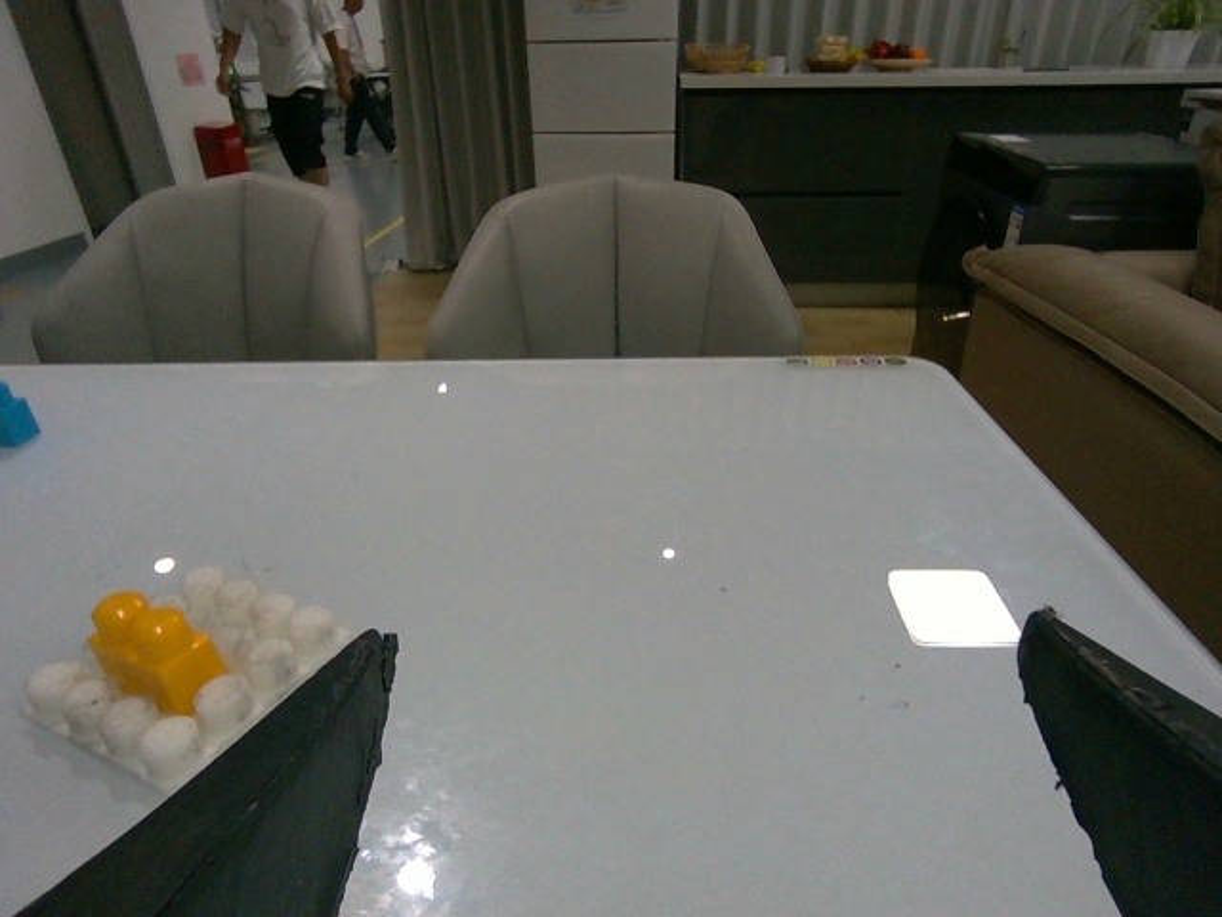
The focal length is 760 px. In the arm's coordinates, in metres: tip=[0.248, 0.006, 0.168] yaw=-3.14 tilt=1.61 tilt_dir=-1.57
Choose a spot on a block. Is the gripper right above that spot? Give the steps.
Block: at (153, 650)
Where the gripper would land: below the image
Offset right in the image ≈ -0.250 m
Offset up in the image ≈ 0.220 m
Image right, in the arm's axes = (cos(yaw), sin(yaw)) = (cos(-3.14), sin(-3.14)) = (-1.000, -0.002)
Image up, in the arm's axes = (-sin(yaw), cos(yaw)) = (0.002, -1.000)
Move = offset right * image right + offset up * image up = -0.250 * (-1.000, -0.002) + 0.220 * (0.002, -1.000) = (0.250, -0.220) m
Goal = tip + move = (0.248, 0.006) + (0.250, -0.220) = (0.498, -0.214) m
Length of the move = sqrt(0.250^2 + (-0.220)^2) = 0.333 m
Lined up (within 0.02 m)? 0.333 >= 0.02, so no
